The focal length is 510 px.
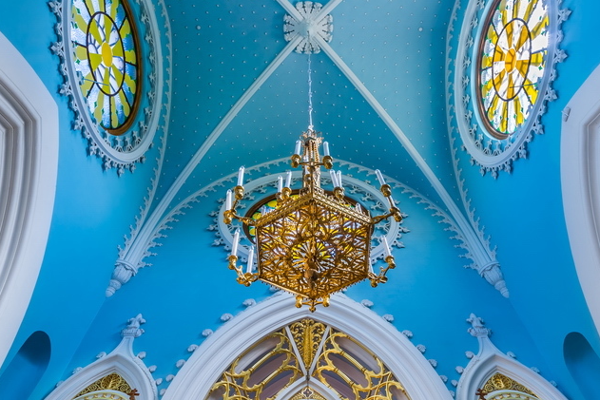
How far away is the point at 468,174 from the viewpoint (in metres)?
8.51

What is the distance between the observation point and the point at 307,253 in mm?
5100

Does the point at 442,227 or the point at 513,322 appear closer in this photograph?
the point at 513,322

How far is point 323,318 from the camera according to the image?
25.6ft

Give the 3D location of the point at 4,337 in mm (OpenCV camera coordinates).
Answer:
(-2975, 1371, 5313)

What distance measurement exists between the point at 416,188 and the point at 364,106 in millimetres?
1833

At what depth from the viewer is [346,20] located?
9.01 m

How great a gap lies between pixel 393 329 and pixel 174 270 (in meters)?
3.58

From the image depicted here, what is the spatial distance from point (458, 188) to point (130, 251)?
5.66 m

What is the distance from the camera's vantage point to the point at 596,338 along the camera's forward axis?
557 centimetres

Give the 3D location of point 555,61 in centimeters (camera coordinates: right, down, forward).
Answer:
(299, -163, 581)

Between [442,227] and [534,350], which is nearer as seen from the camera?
[534,350]

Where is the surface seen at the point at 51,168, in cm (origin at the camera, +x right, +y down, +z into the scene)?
(-291, -39, 604)

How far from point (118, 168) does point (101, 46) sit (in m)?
1.81

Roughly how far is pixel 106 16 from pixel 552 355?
305 inches

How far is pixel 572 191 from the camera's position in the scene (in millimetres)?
5694

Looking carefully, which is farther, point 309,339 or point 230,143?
point 230,143

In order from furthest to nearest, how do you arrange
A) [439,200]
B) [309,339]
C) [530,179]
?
[439,200] → [309,339] → [530,179]

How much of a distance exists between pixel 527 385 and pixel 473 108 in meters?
4.21

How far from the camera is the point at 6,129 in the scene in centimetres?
558

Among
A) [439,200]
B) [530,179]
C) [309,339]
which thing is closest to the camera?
[530,179]

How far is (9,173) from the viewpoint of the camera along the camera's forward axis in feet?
18.5

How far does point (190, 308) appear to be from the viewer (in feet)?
25.7
